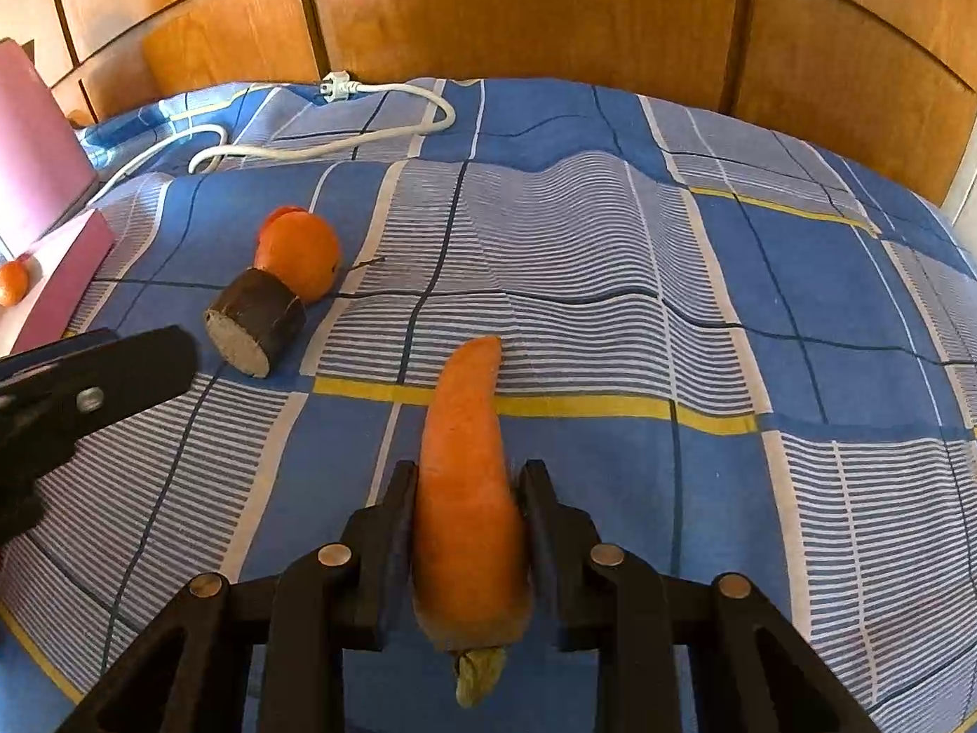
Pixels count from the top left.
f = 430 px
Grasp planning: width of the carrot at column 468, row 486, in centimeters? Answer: 2.6cm
